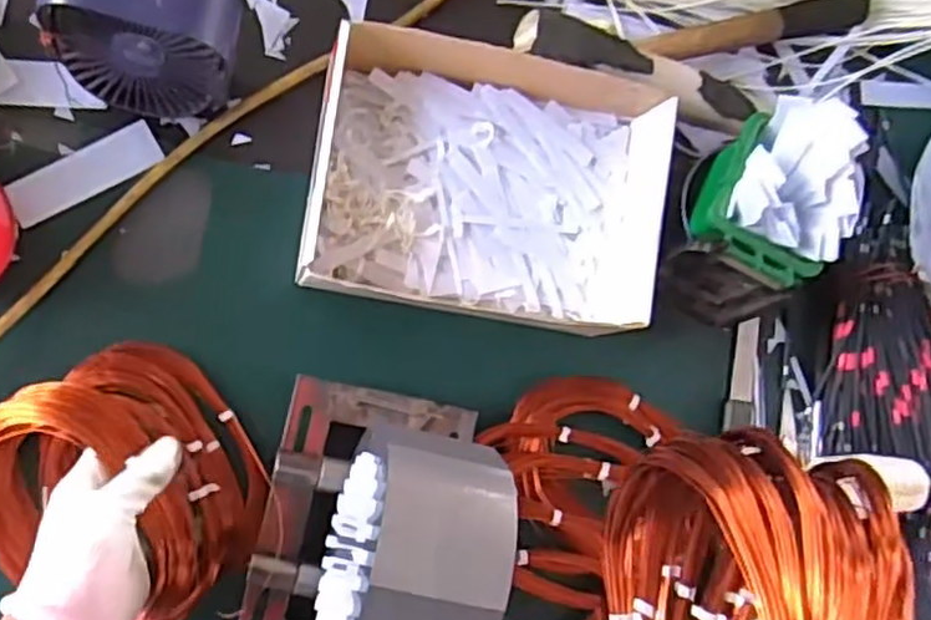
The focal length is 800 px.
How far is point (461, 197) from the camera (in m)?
0.540
